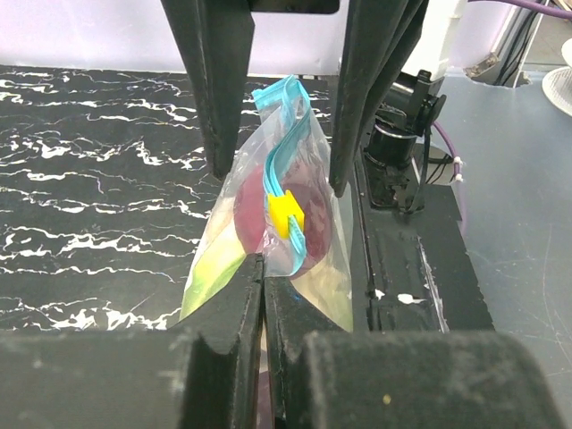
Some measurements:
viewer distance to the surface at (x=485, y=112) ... 26.5 inches.
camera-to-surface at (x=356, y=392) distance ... 1.2 inches.
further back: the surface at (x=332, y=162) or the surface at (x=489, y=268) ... The surface at (x=489, y=268).
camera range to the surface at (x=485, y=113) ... 26.5 inches.
